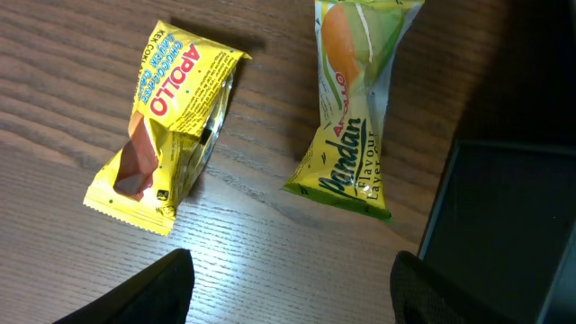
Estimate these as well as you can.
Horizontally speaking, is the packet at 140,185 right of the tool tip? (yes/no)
No

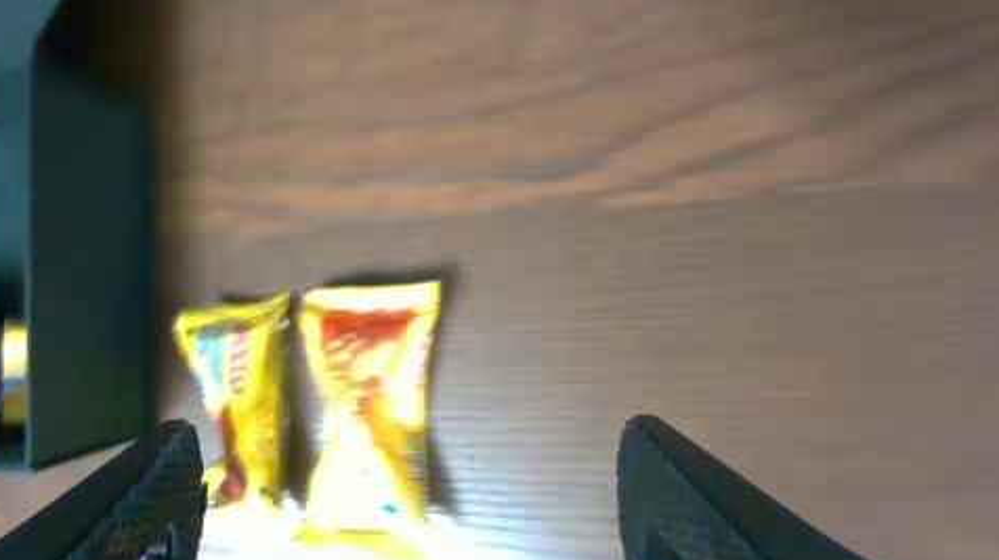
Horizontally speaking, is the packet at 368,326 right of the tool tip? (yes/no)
No

